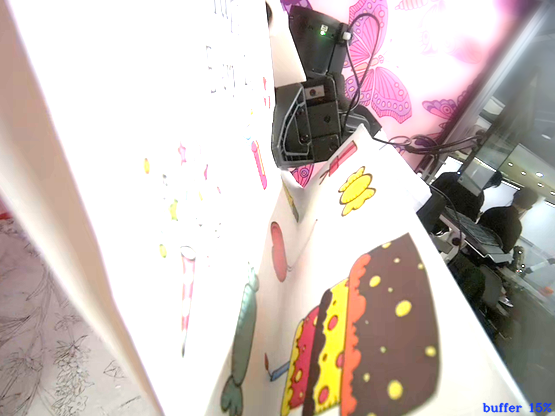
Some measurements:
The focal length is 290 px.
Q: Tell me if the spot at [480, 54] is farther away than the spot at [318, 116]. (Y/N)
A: Y
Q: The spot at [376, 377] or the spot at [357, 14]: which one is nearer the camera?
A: the spot at [376, 377]
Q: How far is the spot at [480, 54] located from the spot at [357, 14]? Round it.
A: 29 centimetres
